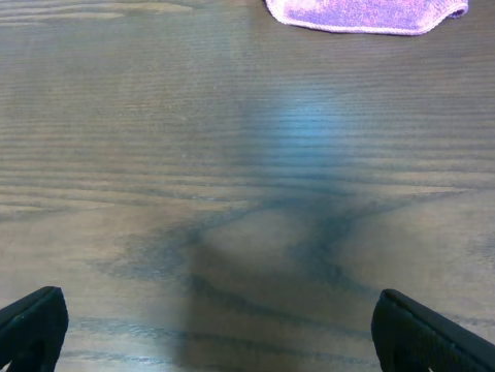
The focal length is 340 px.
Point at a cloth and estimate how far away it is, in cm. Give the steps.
Position in the image: (397, 17)
Edges: (274, 17), (457, 17)
Size in the image = 457 - 274 = 183 px
True size ≈ 13.8 cm
Distance = focal length · true size / size in the image = 340 · 13.8 / 183 = 25.6 cm
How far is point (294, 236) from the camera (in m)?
0.198
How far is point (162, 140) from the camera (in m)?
0.235
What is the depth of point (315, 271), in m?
0.189
